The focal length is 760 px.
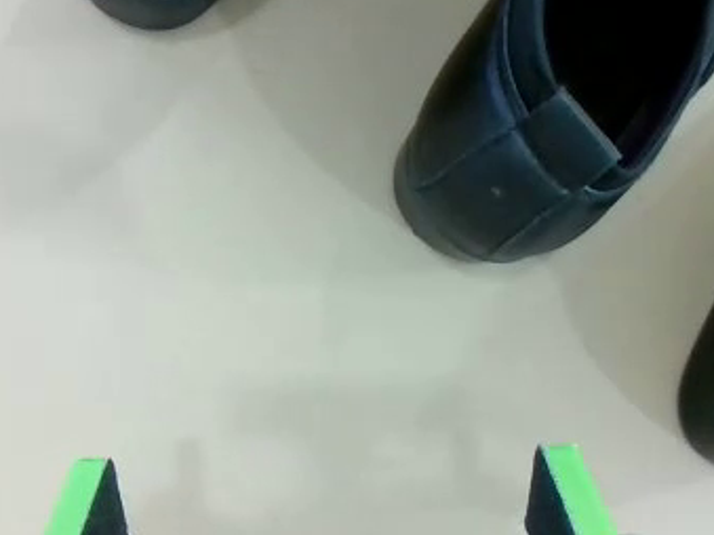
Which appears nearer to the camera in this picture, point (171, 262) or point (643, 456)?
point (171, 262)

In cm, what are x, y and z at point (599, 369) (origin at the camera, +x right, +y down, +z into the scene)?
(9.4, 4.0, 28.5)

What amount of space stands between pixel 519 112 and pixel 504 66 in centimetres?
1.5

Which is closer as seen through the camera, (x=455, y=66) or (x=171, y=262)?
(x=455, y=66)

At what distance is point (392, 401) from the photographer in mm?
267

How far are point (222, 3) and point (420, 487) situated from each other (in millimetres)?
192

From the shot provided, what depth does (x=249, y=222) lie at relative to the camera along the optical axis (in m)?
0.265

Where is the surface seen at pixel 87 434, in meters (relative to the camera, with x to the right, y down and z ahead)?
(-0.091, 0.057, 0.244)

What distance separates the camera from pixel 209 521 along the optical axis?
248 millimetres

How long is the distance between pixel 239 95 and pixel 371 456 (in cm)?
13.7

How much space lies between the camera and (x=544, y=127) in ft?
0.619

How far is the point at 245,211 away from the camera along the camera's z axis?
265 millimetres

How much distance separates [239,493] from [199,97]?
0.461 feet

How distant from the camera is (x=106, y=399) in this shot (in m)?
0.247

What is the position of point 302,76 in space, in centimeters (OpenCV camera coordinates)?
(-2.0, -7.0, 27.5)

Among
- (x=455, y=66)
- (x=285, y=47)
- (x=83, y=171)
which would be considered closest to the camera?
(x=455, y=66)

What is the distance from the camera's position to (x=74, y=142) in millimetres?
255

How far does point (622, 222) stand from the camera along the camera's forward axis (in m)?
0.295

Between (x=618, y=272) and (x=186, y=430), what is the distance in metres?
0.175

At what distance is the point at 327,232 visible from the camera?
27.0 cm

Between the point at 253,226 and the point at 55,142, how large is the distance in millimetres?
77

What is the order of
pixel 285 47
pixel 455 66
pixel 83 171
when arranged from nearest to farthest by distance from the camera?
pixel 455 66
pixel 83 171
pixel 285 47

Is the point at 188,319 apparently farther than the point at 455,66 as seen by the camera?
Yes
